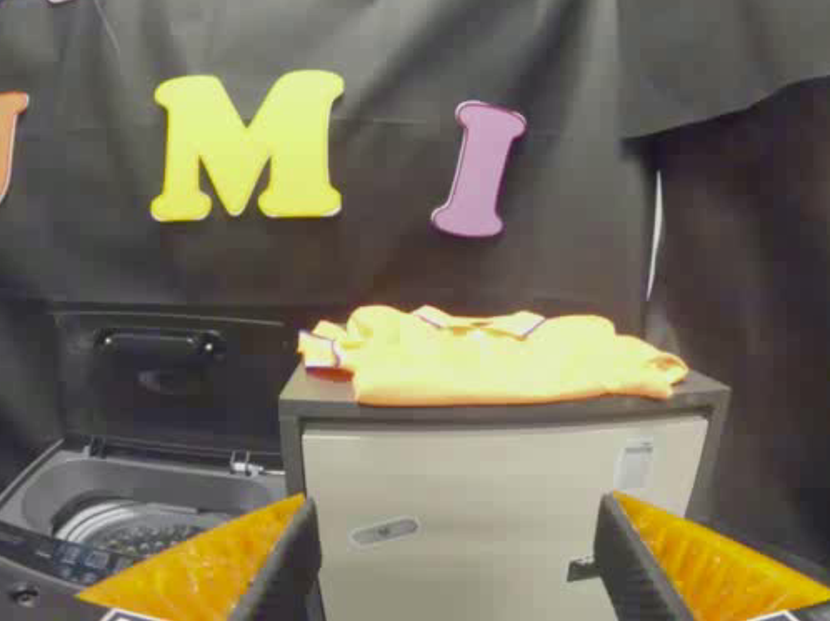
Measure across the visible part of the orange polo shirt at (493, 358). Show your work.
Real span: about 36.8 cm
Endpoints: (298, 352), (685, 364)
Span in pixels = sqrt((685 - 298)^2 + (364 - 352)^2) = 387 px
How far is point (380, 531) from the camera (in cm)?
42.2
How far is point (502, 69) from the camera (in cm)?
97.3
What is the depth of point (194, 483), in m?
0.620
